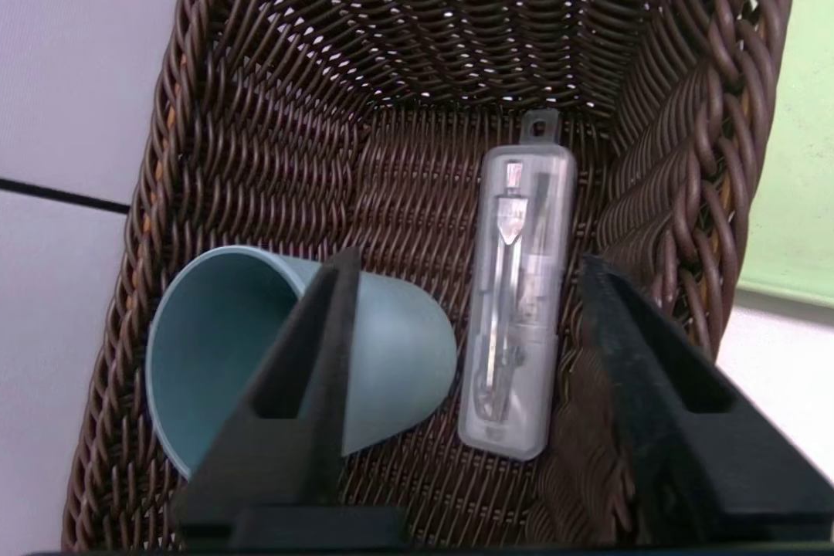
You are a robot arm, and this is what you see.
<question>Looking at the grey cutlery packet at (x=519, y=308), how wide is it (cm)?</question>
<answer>4 cm</answer>
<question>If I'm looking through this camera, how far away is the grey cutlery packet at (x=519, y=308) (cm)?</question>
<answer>21 cm</answer>
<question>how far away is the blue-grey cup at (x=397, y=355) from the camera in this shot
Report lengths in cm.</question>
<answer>17 cm</answer>
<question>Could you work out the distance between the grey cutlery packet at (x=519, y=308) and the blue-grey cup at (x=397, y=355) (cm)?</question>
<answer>7 cm</answer>
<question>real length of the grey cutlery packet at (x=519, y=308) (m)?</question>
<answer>0.15 m</answer>
